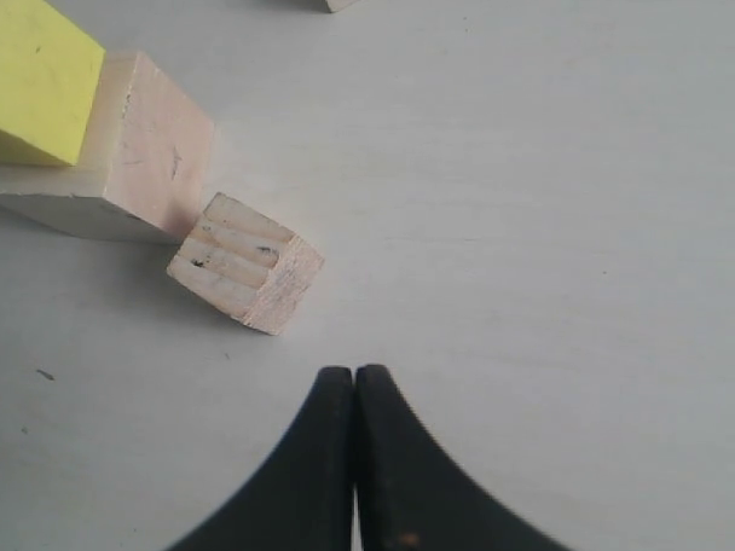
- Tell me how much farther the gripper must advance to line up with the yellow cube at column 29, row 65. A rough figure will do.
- The approach depth from the fingertips to the yellow cube at column 29, row 65 is about 16 centimeters.
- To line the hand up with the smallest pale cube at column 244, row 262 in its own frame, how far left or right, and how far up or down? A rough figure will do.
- The alignment correction needed for the smallest pale cube at column 244, row 262 in the gripper's own frame is 5 centimeters to the left and 3 centimeters down.
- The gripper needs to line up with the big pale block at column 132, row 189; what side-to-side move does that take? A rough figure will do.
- The off-center distance of the big pale block at column 132, row 189 from the gripper centerline is 11 centimeters to the left.
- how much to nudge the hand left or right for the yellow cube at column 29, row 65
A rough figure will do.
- To line the gripper up with the yellow cube at column 29, row 65, it needs to move 13 centimeters to the left.
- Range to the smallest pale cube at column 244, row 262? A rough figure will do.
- The depth of the smallest pale cube at column 244, row 262 is 29 centimeters.
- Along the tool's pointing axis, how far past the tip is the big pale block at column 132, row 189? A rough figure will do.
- Moving straight along its axis, the tool tip reaches the level of the big pale block at column 132, row 189 after 19 centimeters.
